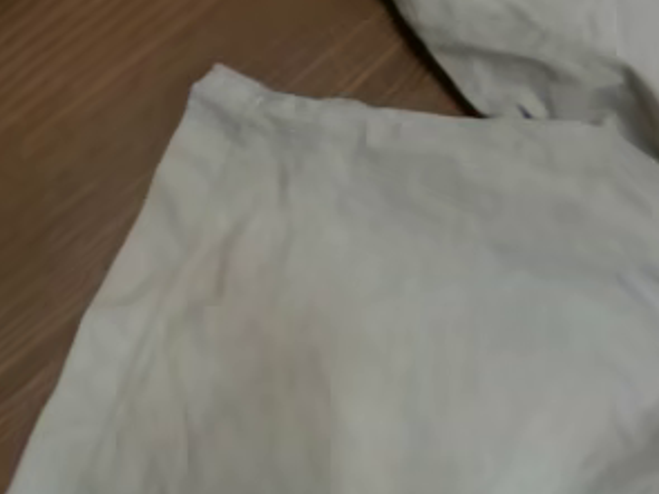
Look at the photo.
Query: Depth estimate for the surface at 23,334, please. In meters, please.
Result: 0.319 meters.
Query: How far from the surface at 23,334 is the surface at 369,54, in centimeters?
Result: 21.2 centimeters.
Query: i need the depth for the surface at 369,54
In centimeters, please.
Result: 37.0 centimeters.
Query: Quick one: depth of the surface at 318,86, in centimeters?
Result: 36.3 centimeters.
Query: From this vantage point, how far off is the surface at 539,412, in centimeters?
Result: 31.7 centimeters.
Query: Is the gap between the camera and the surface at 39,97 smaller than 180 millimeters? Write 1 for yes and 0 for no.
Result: 0
